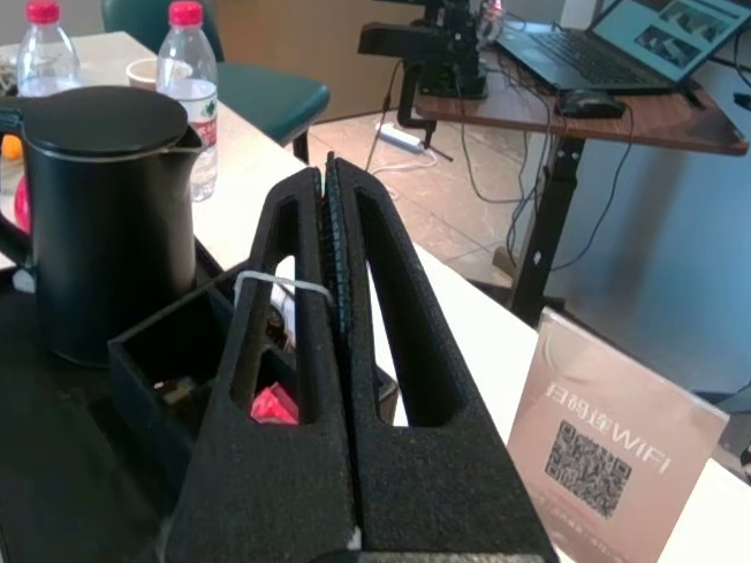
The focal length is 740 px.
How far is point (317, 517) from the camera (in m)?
0.07
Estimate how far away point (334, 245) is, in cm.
10.7
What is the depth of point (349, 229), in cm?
10.7
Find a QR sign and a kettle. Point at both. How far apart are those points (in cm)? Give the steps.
QR sign: pixel (586, 470), depth ≈ 41.1 cm
Kettle: pixel (105, 251), depth ≈ 53.6 cm
Gap across the image ≈ 31.8 cm
Depth gap = 53.6 − 41.1 = 12.5 cm
Distance = √(gap across the image² + depth gap²) = √(31.8² + 12.5²) = 34.2 cm
